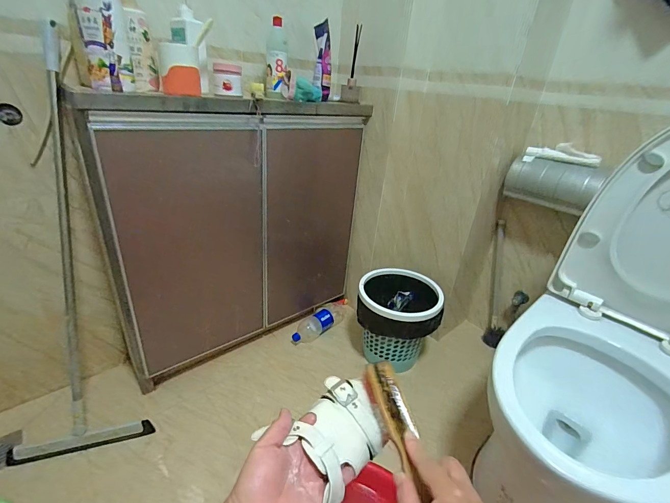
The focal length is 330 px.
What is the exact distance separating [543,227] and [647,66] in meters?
0.46

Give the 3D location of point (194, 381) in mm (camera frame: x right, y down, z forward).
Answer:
(-432, 398, 1001)

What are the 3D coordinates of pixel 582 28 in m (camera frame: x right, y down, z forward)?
(0.641, -0.576, 0.845)

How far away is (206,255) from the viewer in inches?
36.86

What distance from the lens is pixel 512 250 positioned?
1.14m

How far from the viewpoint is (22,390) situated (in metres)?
0.87

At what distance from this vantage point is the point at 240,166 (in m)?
0.91

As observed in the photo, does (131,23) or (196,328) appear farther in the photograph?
(196,328)

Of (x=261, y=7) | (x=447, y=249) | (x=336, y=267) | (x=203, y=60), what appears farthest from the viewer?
(x=336, y=267)

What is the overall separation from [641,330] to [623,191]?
0.31 m

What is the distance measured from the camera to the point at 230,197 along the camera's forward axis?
0.92 meters

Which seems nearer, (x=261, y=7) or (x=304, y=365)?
(x=261, y=7)

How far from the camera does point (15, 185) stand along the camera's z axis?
0.72 meters

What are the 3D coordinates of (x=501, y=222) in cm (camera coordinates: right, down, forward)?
(57.6, -10.0, 113.0)

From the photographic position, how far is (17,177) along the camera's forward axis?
720 millimetres

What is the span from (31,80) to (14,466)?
853 mm

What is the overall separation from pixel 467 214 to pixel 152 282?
92.0cm

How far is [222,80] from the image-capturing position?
780 millimetres

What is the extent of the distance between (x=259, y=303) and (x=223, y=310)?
0.379 ft

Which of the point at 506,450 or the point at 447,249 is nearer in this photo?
the point at 506,450

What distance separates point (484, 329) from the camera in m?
1.24

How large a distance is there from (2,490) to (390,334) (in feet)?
3.21

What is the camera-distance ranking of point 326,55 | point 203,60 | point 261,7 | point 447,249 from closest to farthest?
point 203,60, point 261,7, point 326,55, point 447,249
